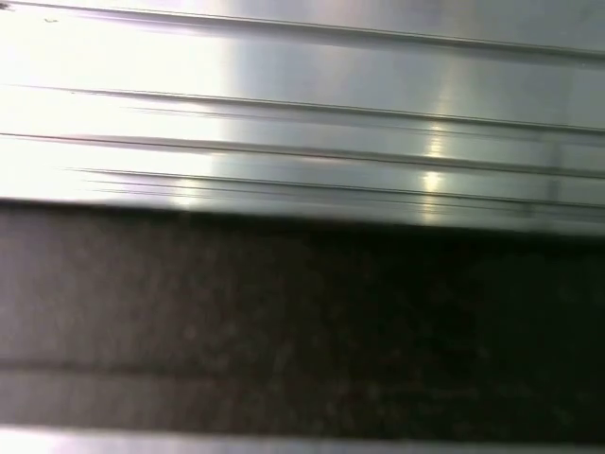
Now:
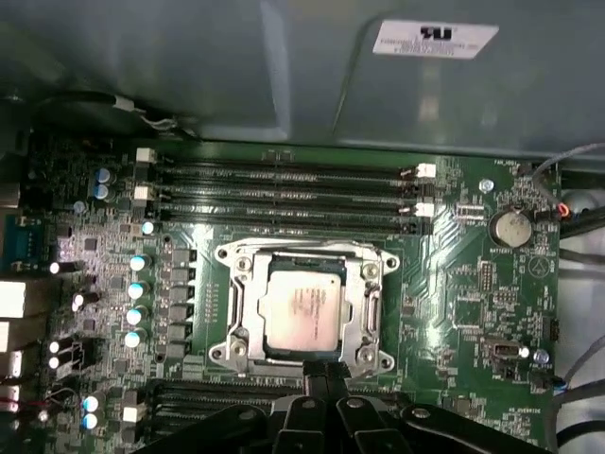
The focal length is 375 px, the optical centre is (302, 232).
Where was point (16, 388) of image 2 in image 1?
out of view
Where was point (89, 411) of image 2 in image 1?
out of view
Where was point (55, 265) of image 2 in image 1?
out of view
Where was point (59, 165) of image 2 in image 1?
out of view
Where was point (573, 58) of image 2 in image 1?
out of view
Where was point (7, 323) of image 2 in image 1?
out of view
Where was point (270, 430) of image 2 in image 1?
on the gripper
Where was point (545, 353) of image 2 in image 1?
out of view
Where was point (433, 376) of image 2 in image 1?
out of view
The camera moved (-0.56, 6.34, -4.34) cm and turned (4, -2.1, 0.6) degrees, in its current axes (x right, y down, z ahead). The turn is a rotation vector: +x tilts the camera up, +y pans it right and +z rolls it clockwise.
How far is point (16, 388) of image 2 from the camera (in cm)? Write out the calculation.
Match in image 1: out of view, so can't triangulate
Depth: about 19.3 cm
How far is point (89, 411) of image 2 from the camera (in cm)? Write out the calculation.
Match in image 1: out of view, so can't triangulate
Depth: about 20.1 cm
